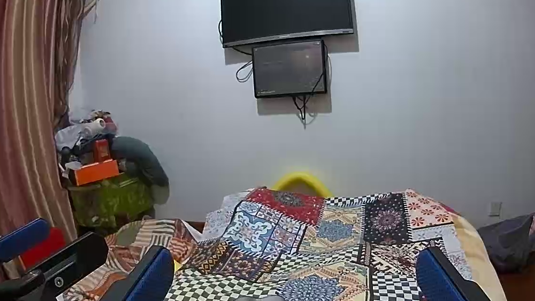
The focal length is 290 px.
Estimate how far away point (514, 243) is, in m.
1.20
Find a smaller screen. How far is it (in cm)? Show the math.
Location: (290, 69)
Edge pixels: (253, 72), (325, 66)
Size in the image = √((325 - 253)² + (72 - 66)²) = 72 px
Real size ≈ 38.6 cm
Distance from the camera = focal length × real size / size in the image = 290 × 38.6 / 72 = 155.5 cm
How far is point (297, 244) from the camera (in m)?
0.80
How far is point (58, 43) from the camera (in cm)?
152.5
